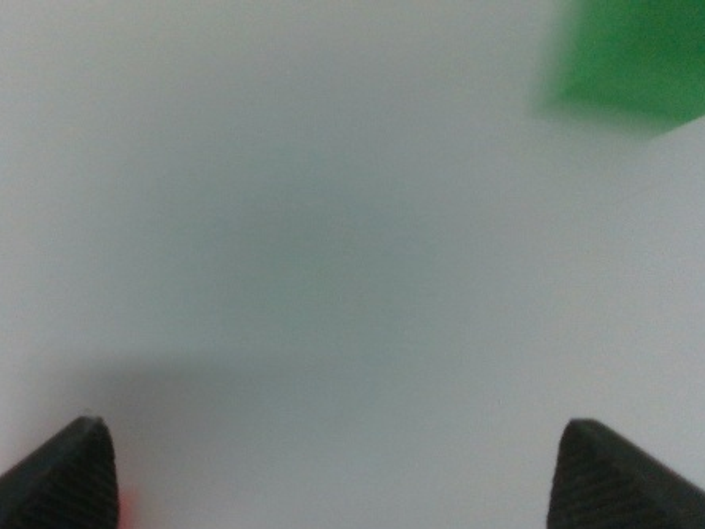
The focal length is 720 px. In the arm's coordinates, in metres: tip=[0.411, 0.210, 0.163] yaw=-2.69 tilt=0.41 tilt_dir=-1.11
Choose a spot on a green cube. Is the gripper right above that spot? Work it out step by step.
Green cube: pixel (653, 64)
Where the gripper would land: (312, 389)
Gap right in the picture ≈ 0.107 m
Gap up in the picture ≈ 0.108 m
Picture right, in the arm's axes = (cos(yaw), sin(yaw)) = (cos(-2.69), sin(-2.69)) = (-0.900, -0.436)
Picture up, in the arm's axes = (-sin(yaw), cos(yaw)) = (0.436, -0.900)
Move = gap right · picture right + gap up · picture up = 0.107 · (-0.900, -0.436) + 0.108 · (0.436, -0.900) = (-0.049, -0.144) m
Target = tip + move = (0.411, 0.210) + (-0.049, -0.144) = (0.362, 0.066) m
Length of the move = √((-0.049)² + (-0.144)²) = 0.152 m
Lined up (within 0.02 m)? 0.152 ≥ 0.02, so no
